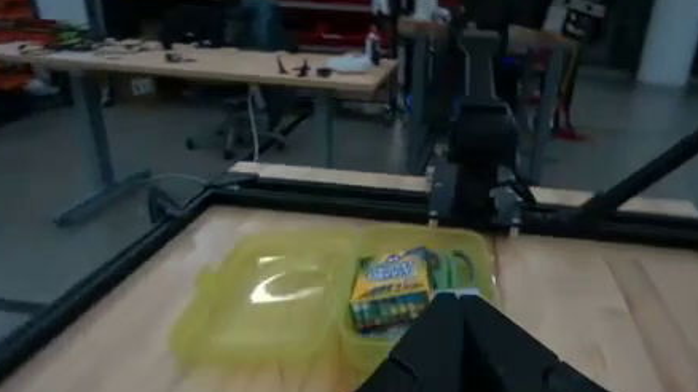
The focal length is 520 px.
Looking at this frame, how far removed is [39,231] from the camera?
2552 mm

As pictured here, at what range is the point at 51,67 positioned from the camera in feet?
7.721

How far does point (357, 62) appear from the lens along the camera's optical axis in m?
2.305

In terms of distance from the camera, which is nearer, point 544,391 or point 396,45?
point 544,391

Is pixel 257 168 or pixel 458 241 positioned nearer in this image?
pixel 458 241

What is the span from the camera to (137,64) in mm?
2264

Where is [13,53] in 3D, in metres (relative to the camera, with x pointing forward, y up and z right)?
(2.485, 0.611, -1.442)

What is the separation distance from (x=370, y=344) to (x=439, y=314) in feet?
1.153

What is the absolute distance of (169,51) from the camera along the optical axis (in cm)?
256.4

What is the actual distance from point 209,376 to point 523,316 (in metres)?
0.301

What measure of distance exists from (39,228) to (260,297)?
8.055 ft

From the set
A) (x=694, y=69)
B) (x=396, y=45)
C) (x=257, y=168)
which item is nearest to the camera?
(x=257, y=168)

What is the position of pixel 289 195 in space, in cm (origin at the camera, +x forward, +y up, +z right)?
(75.1, 0.0, -8.2)

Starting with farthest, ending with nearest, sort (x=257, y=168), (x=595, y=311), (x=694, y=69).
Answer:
(x=694, y=69) → (x=257, y=168) → (x=595, y=311)

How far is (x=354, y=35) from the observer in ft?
11.915

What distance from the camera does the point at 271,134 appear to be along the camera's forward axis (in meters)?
3.669

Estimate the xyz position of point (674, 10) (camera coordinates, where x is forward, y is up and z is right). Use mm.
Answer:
(4323, 1651, 2871)

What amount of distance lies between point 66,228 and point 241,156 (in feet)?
3.826

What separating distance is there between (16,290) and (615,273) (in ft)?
7.199

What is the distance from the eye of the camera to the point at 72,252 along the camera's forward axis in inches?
93.41

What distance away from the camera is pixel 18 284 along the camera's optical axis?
2127 mm

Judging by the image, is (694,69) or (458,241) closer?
(458,241)

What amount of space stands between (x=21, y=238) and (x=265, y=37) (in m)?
1.584
